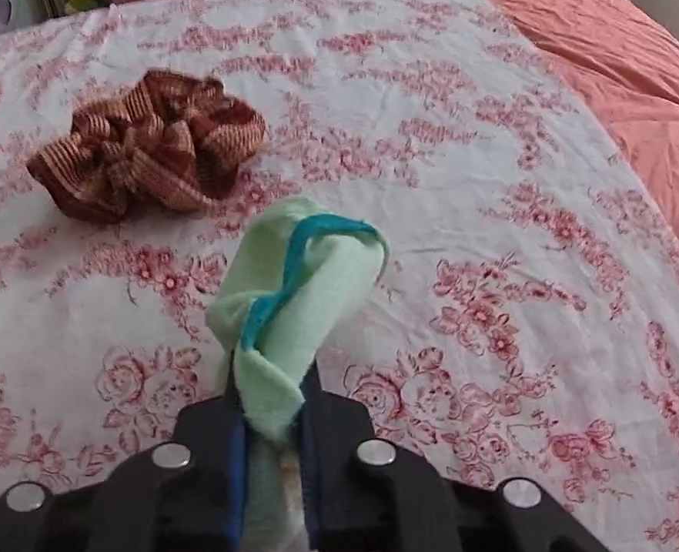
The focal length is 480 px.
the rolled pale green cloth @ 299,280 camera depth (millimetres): 119
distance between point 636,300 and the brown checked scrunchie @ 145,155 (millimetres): 197
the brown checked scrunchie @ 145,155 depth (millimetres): 157
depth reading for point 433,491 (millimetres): 73
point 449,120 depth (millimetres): 226
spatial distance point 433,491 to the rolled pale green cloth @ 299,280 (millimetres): 64
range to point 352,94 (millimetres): 237
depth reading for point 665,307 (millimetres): 161
